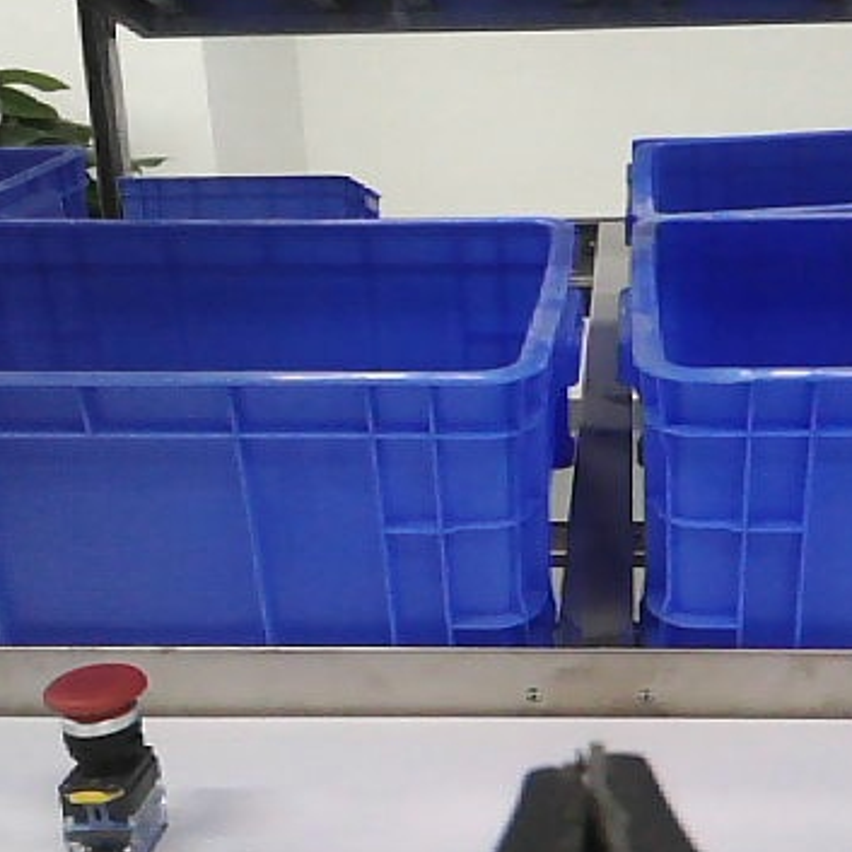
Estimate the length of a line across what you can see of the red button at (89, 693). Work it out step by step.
Actual size ≈ 3.6 cm
Edge pixels: (44, 693), (141, 693)
Apparent size = 141 − 44 = 97 px
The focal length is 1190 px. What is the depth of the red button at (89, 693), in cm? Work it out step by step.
Depth = focal length × actual size ÷ apparent size = 1190 × 3.6 ÷ 97 = 44.2 cm
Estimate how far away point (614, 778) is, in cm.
10.9
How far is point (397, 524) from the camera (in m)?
0.571
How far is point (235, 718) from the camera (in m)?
0.605
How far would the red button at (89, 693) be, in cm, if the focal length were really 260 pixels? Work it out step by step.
Depth = focal length × actual size ÷ apparent size = 260 × 3.6 ÷ 97 = 9.6 cm
